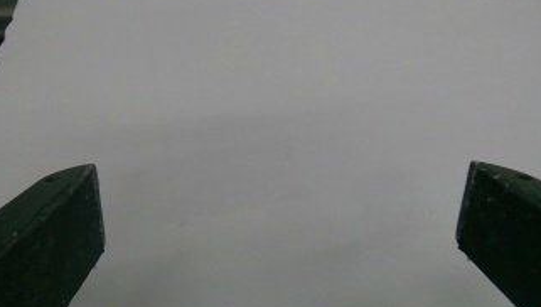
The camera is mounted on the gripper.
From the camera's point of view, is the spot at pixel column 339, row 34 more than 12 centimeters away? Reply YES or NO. YES
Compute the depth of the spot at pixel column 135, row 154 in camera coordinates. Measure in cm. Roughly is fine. 18 centimeters
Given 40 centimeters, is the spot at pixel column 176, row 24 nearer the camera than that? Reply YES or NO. YES
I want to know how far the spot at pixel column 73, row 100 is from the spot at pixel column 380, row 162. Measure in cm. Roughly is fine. 17 centimeters
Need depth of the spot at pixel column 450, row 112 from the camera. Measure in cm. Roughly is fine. 21 centimeters
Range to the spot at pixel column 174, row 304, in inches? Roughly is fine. 6 inches
